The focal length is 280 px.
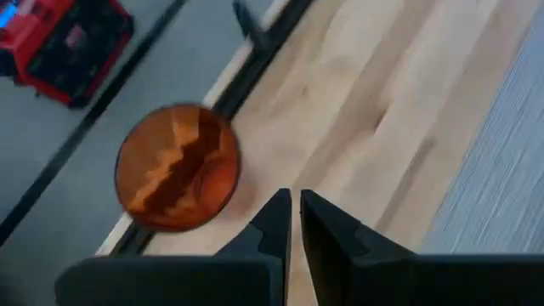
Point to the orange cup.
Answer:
(178,166)

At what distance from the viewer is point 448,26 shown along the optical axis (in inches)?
12.05

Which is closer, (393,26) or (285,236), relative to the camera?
(285,236)

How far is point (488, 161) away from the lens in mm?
264

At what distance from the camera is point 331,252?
0.07 meters

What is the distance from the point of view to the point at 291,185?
287mm

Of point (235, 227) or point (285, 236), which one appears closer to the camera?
point (285, 236)

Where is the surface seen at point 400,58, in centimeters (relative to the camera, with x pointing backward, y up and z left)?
(-30.5, 10.8, -14.1)

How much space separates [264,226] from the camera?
7.2 centimetres

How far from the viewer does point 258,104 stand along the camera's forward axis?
1.039 ft

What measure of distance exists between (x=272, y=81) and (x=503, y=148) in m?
0.25

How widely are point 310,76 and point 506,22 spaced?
21.9cm

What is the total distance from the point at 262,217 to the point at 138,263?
4.7 cm

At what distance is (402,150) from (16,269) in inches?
17.91

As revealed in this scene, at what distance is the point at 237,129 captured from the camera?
1.025 ft

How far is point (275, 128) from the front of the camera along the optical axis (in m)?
0.31

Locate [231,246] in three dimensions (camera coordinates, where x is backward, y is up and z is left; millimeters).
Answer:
(-61, -20, 9)
